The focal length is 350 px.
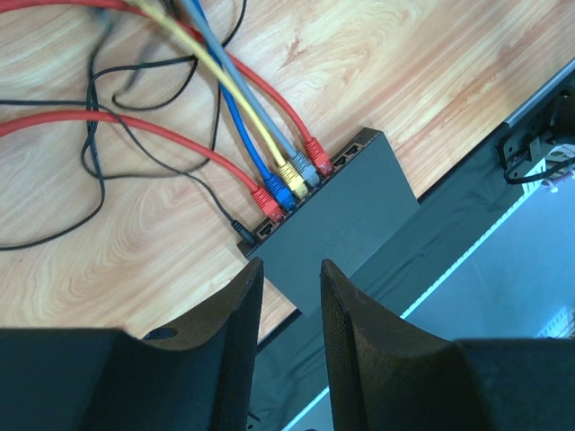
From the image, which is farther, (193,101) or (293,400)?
(293,400)

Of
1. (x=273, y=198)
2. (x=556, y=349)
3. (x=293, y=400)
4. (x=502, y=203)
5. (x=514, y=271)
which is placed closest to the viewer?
(x=556, y=349)

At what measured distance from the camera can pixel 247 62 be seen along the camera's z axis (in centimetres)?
25.4

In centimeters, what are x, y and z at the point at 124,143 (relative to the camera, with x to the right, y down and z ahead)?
(-11.5, -5.1, 23.7)

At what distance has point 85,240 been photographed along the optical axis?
0.249 meters

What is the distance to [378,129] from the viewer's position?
1.075 ft

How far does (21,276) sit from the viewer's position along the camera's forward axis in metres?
0.238

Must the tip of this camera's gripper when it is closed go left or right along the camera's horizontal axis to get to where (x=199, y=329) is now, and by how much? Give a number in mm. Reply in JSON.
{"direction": "left", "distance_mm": 19}

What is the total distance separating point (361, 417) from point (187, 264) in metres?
0.248

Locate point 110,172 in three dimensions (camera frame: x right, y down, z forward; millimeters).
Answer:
(-126, -31, 240)

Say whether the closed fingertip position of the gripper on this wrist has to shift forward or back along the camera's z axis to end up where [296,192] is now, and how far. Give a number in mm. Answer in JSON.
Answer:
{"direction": "forward", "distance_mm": 142}

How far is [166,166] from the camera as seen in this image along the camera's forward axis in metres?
0.255

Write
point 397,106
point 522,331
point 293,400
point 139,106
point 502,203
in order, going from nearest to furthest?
point 139,106, point 397,106, point 293,400, point 502,203, point 522,331

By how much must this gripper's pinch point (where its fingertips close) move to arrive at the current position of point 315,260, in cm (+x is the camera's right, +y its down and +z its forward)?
(2.1, 1.8, 17.0)

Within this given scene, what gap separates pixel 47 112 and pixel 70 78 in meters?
0.025

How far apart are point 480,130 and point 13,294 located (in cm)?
45.7

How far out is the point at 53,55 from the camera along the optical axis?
0.669ft

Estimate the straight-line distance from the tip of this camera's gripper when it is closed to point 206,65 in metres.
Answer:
0.151

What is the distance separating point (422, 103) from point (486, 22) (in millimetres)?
102

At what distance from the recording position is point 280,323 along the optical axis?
366mm

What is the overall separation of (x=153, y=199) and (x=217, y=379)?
22.4cm

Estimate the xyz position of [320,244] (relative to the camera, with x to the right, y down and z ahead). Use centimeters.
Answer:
(2.4, 2.4, 31.5)

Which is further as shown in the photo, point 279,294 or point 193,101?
point 279,294

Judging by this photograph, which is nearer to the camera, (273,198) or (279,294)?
(273,198)

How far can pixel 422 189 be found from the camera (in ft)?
1.257

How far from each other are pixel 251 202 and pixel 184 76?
0.357 ft

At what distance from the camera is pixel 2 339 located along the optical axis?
32mm
